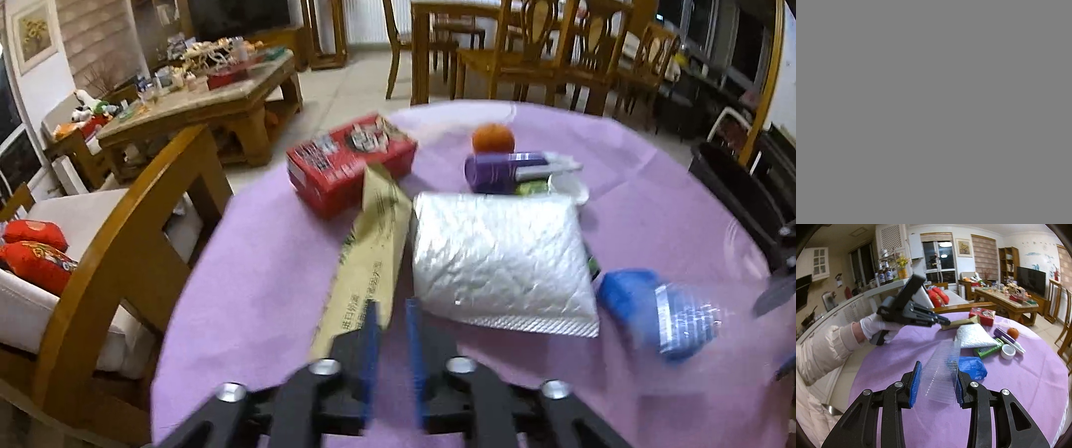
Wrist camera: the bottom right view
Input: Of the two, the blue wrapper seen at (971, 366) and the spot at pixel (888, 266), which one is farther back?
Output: the spot at pixel (888, 266)
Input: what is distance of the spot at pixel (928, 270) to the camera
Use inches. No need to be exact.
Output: 116 in
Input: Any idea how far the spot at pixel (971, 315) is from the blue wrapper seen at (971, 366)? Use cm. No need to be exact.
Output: 22 cm
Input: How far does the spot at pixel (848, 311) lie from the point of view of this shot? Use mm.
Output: 1652 mm
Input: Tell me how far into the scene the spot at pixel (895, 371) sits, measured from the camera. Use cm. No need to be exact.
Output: 24 cm
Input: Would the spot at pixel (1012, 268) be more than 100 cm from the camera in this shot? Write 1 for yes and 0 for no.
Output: 1
